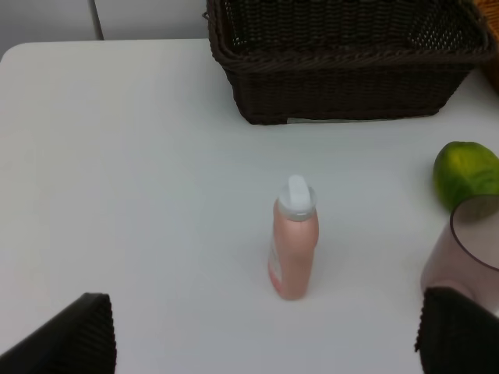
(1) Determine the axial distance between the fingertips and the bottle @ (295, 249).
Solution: 198 millimeters
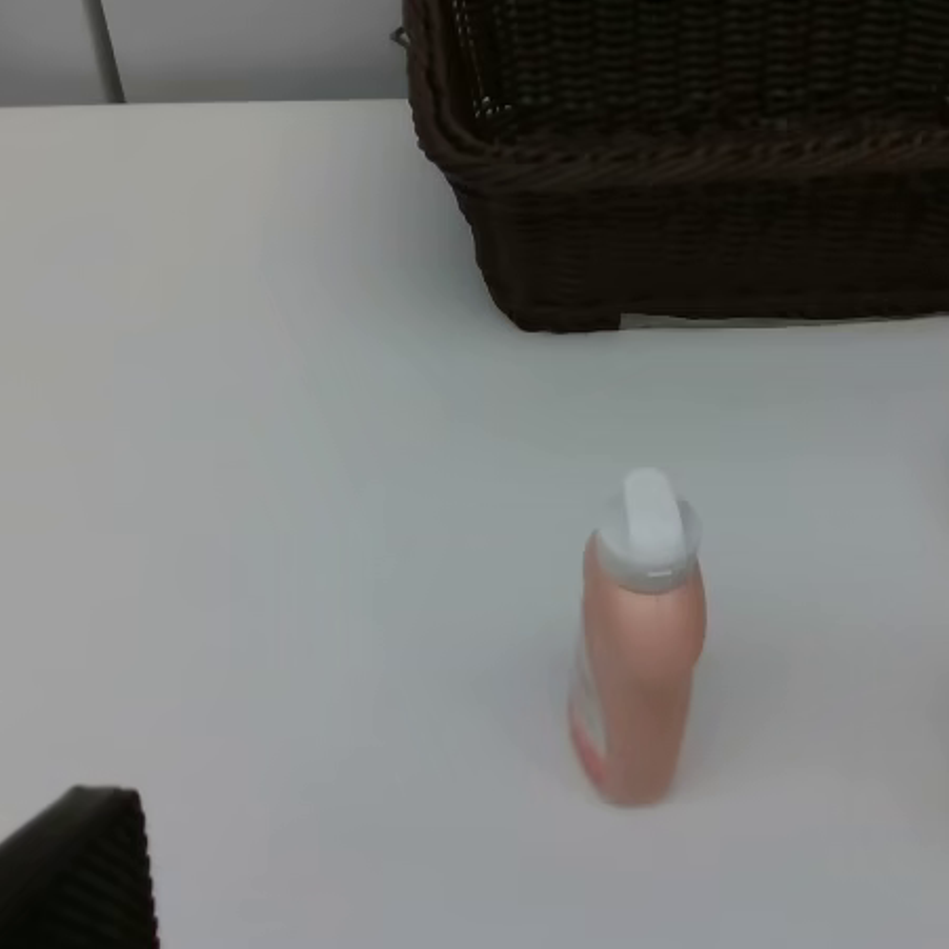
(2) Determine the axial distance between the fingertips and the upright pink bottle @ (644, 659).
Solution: 197 millimeters
